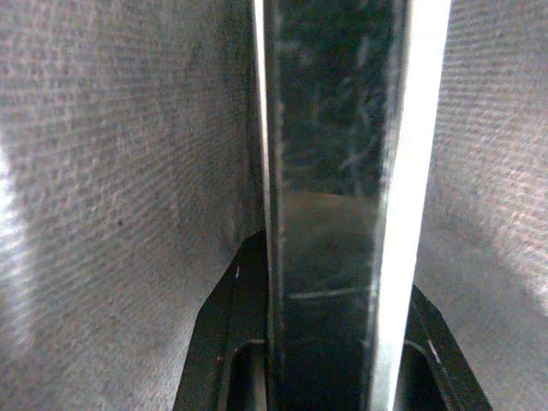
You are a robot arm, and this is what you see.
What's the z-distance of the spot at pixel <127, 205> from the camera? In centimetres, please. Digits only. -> 7.0
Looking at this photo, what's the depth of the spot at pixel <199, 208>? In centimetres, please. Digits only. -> 9.0
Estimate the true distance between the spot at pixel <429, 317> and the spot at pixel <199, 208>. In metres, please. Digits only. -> 0.060
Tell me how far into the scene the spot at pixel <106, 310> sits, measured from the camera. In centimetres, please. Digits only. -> 7.2
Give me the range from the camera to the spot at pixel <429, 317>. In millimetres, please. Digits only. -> 67
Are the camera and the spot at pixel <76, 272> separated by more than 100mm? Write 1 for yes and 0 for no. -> 0
